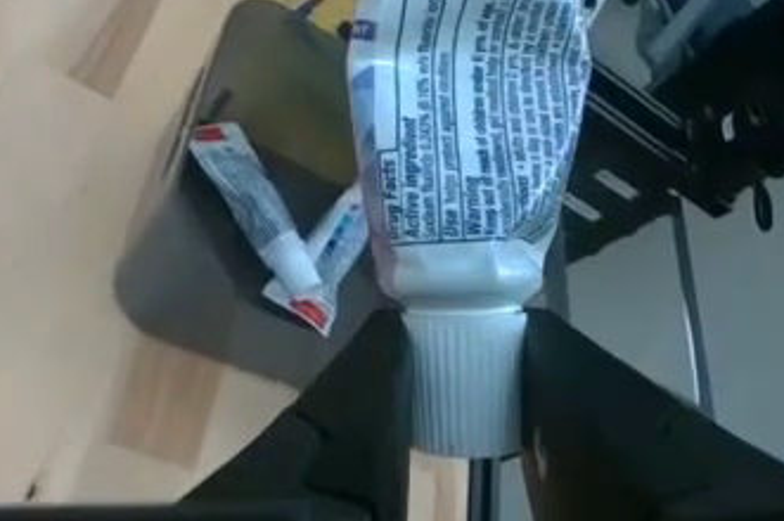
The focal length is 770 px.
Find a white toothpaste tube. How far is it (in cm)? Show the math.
Position in the image: (467, 46)
Endpoints: (354, 110), (581, 110)
Size in the image = 581 - 354 = 227 px
Real size ≈ 2.9 cm
Distance from the camera = focal length × real size / size in the image = 770 × 2.9 / 227 = 9.8 cm
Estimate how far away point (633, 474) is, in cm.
6.2
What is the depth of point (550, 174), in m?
0.098
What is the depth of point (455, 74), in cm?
9.6
